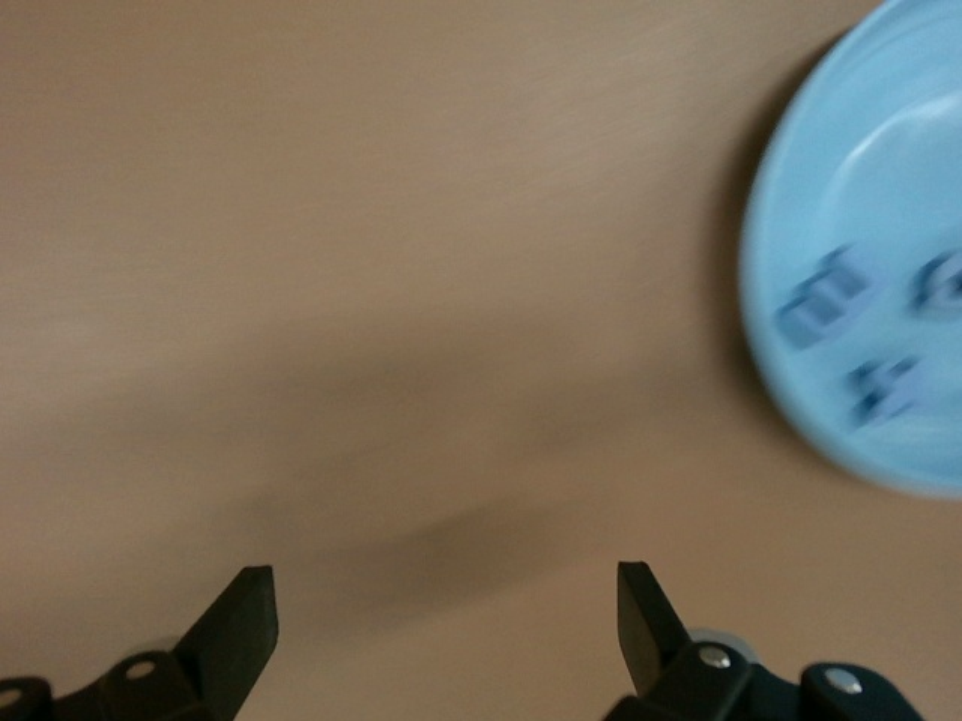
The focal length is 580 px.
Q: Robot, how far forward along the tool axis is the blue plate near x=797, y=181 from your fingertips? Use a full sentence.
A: Along where the gripper points, the separation between its tips and the blue plate near x=797, y=181 is 2.9 in.
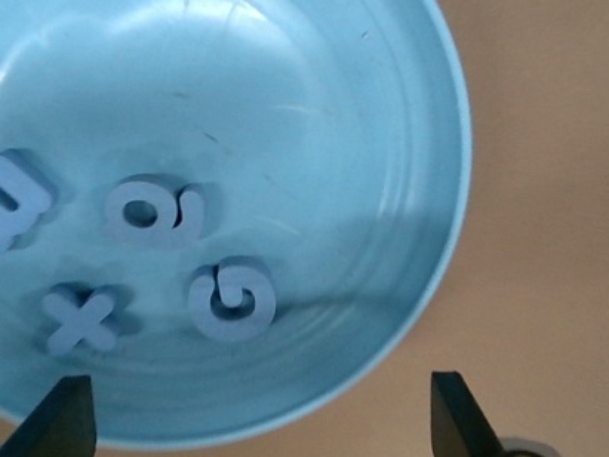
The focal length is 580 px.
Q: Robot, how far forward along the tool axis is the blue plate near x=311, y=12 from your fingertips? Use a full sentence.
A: Along where the gripper points, the separation between its tips and the blue plate near x=311, y=12 is 1.2 in.
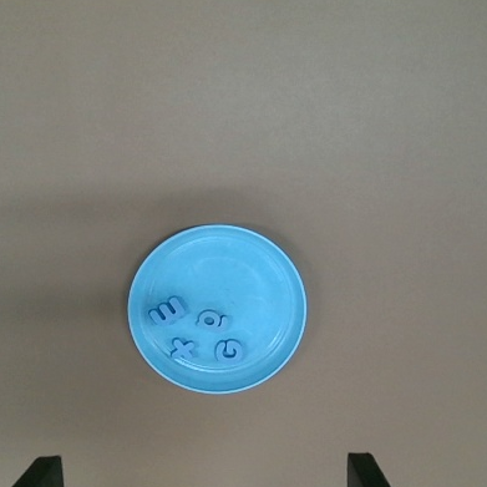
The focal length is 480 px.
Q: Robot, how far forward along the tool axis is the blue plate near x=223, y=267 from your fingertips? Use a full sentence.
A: Along where the gripper points, the separation between its tips and the blue plate near x=223, y=267 is 15.2 in.
